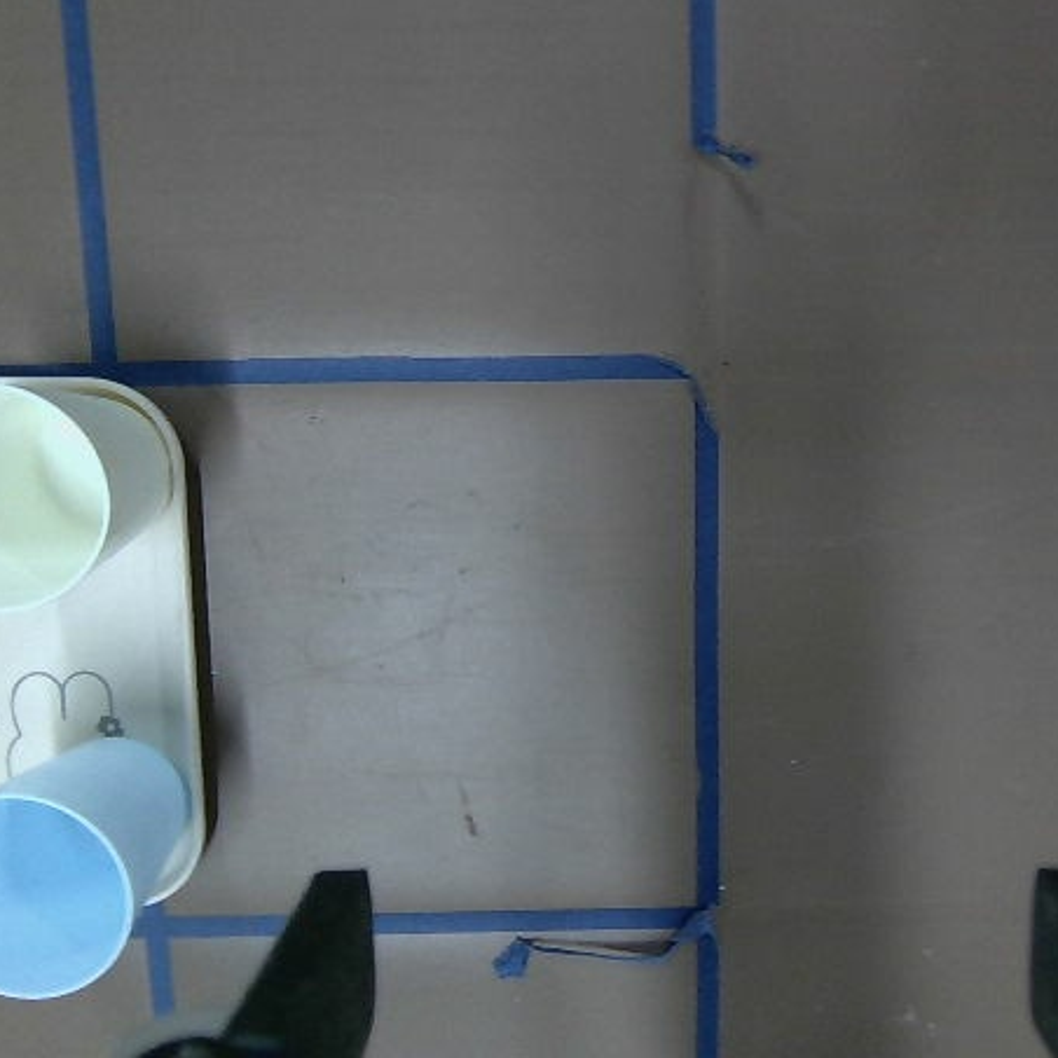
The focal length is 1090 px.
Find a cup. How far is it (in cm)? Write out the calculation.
Pixel: (31, 883)
Endpoints: (9, 780), (111, 964)
Size in pixels = √((111 - 9)² + (964 - 780)²) = 210 px
True size ≈ 7.5 cm
Distance from the camera = focal length × true size / size in pixels = 1090 × 7.5 / 210 = 38.9 cm
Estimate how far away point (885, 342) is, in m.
0.440
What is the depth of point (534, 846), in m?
0.471
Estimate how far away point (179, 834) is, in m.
0.441
